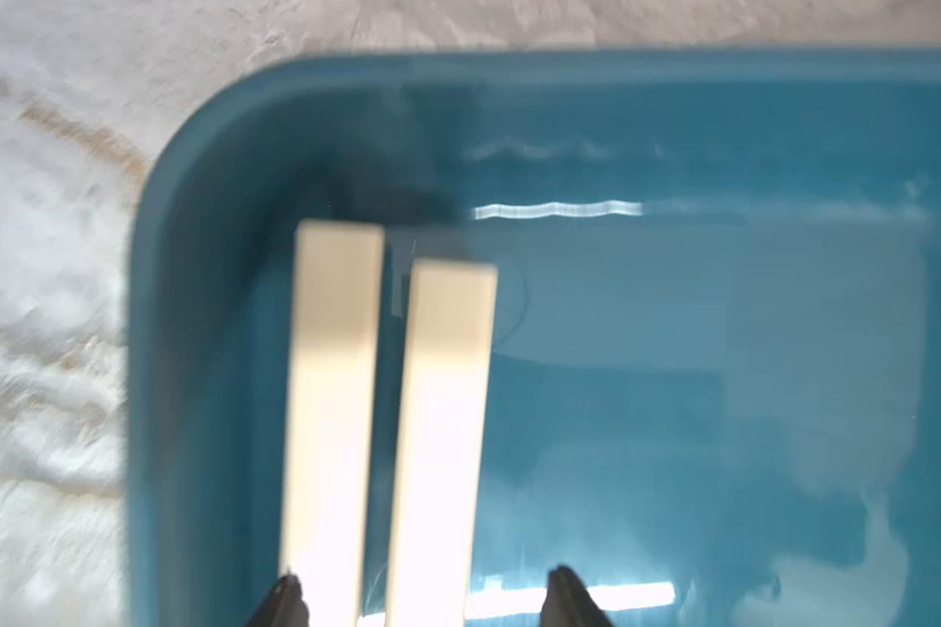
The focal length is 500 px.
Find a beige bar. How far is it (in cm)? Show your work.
Position in the image: (450, 287)
Opposite edges: (395, 486), (477, 493)
Span in pixels = sqrt((477 - 395)**2 + (493 - 486)**2) = 82 px
True span ~ 2.5 cm
Depth = focal length * true span / span in pixels = 500 * 2.5 / 82 = 15.2 cm
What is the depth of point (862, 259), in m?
0.182
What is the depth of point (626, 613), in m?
0.190
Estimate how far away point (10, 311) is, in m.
0.192
